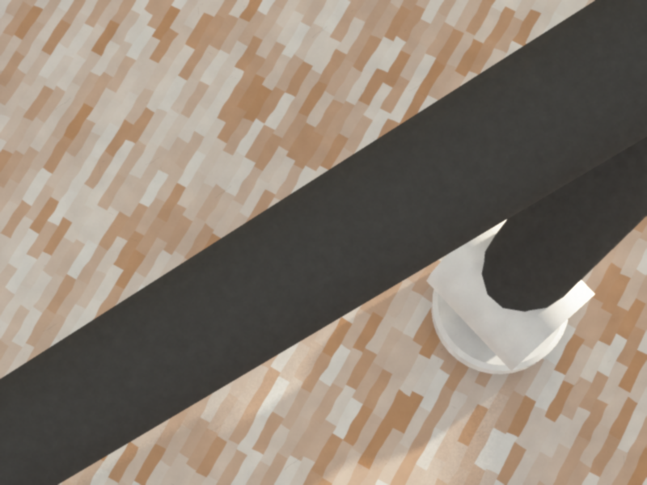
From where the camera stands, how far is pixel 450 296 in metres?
0.734

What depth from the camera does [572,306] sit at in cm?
70.4

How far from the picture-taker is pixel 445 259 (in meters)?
0.721

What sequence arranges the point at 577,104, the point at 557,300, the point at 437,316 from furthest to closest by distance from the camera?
the point at 437,316 → the point at 557,300 → the point at 577,104

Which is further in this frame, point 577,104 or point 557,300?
point 557,300

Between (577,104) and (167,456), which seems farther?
(167,456)

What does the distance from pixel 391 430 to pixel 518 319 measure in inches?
6.82

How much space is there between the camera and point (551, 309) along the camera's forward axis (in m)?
0.702

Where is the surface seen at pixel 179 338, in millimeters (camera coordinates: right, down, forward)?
(-64, 43, 476)

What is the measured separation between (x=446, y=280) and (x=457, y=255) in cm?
2.1

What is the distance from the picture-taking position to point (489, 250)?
70.2cm

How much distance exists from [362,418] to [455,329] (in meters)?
0.103

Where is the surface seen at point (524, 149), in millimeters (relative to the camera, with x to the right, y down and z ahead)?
(82, -38, 433)

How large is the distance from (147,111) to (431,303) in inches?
11.35

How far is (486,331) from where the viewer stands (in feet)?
2.372

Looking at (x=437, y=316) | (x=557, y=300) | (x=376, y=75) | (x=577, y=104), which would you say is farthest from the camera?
(x=376, y=75)

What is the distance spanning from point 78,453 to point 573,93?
0.281 metres

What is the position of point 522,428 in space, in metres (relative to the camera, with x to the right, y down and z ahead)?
(0.154, 0.143, 0.822)

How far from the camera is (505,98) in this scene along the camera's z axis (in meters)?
0.435

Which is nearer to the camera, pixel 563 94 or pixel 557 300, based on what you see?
pixel 563 94

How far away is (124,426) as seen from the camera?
49.8cm

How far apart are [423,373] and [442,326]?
0.162ft

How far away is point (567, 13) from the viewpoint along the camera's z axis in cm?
89.1
